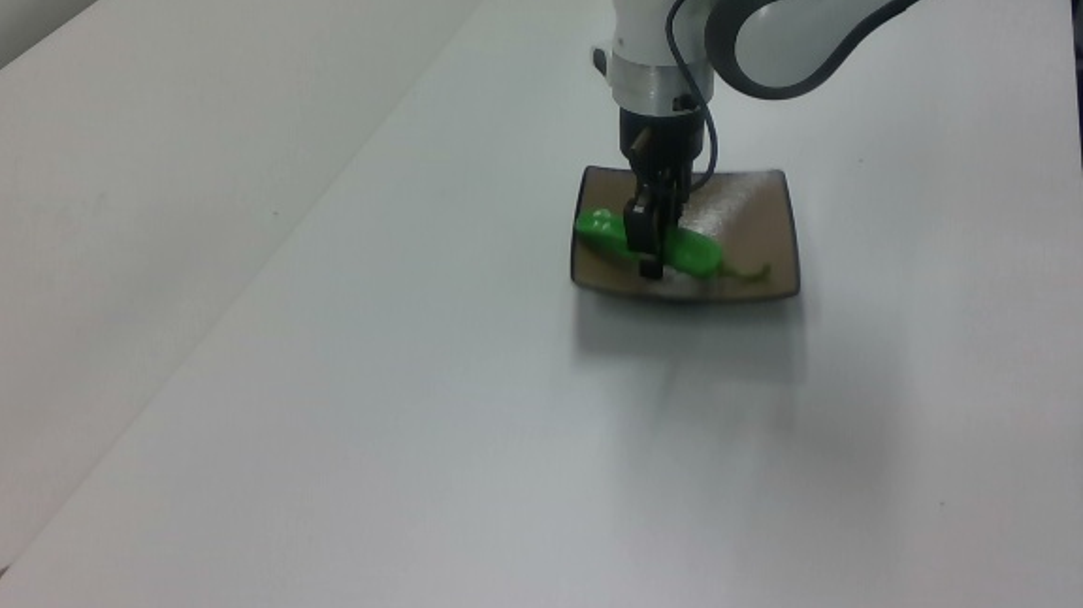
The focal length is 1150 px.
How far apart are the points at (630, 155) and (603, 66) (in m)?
0.09
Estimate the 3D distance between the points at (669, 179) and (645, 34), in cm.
15.3
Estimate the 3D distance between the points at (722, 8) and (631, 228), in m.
0.24
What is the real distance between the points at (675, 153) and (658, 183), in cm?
3.2
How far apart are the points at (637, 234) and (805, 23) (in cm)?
27.2
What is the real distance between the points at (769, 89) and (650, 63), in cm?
12.7
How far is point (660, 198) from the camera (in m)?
1.02
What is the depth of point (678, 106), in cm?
96.4
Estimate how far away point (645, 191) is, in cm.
101.6
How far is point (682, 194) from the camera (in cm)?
107.1
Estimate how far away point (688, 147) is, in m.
1.00
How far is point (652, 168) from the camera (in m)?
1.01
